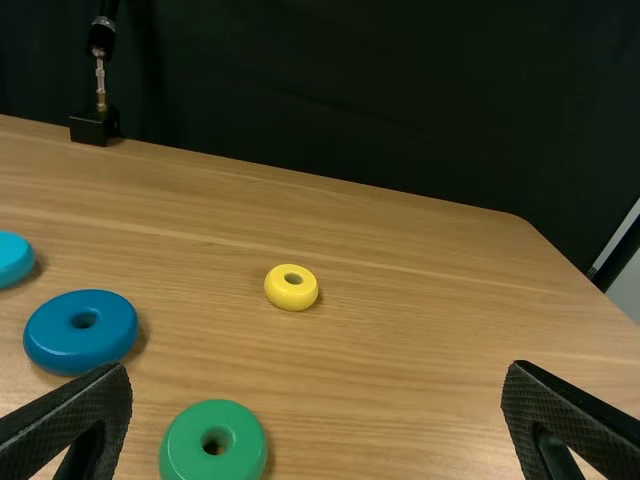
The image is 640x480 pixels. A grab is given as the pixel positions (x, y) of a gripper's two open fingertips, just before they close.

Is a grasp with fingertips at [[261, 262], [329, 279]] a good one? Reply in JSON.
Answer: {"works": false, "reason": "misses"}

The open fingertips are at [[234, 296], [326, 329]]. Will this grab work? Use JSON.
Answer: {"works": false, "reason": "slips"}

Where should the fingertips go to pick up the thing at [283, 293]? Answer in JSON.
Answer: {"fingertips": [[252, 283], [326, 302]]}

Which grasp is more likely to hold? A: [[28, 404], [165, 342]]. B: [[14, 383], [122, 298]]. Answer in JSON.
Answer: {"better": "B", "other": "slips"}

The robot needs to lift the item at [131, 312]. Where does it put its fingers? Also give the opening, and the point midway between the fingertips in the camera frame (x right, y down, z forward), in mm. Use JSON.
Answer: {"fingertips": [[4, 354], [153, 326]], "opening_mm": 88, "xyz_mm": [-156, 67, 263]}

